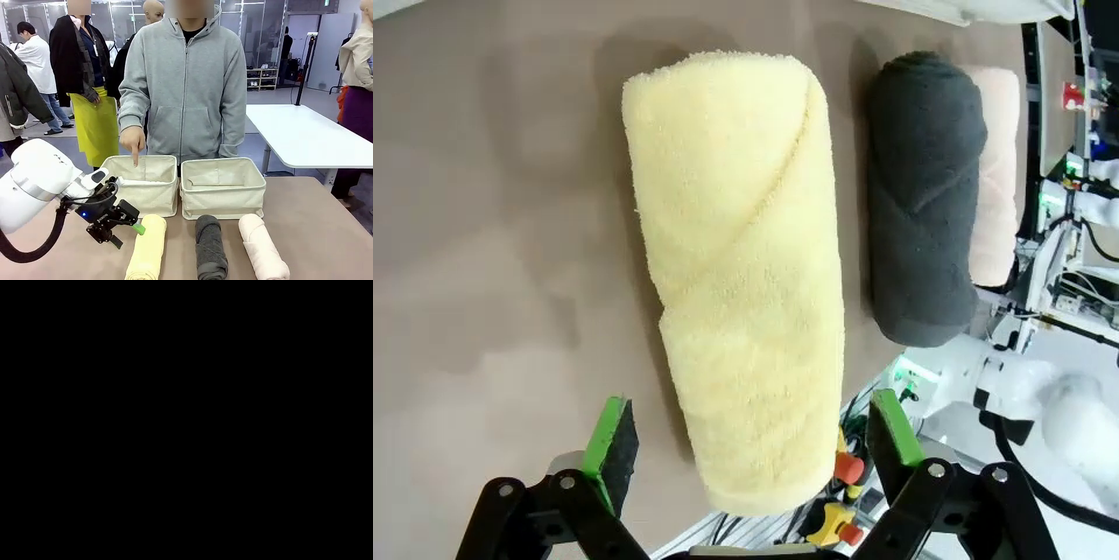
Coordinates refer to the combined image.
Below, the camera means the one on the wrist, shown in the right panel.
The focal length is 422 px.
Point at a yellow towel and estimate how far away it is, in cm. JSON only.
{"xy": [740, 269], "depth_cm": 14.2}
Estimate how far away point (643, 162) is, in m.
0.14
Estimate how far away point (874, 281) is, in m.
0.30
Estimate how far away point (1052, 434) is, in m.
0.47
